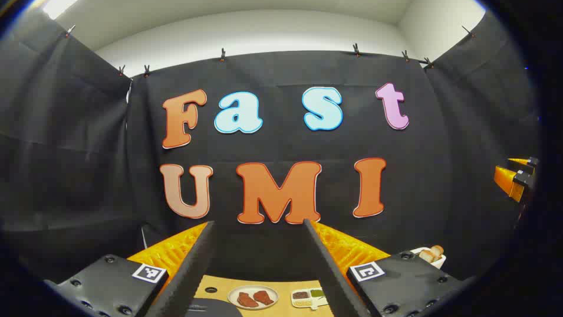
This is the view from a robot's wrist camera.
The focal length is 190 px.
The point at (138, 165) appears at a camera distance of 82 cm.
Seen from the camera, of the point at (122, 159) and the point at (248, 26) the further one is the point at (248, 26).
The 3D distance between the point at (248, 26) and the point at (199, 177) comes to 144 cm.
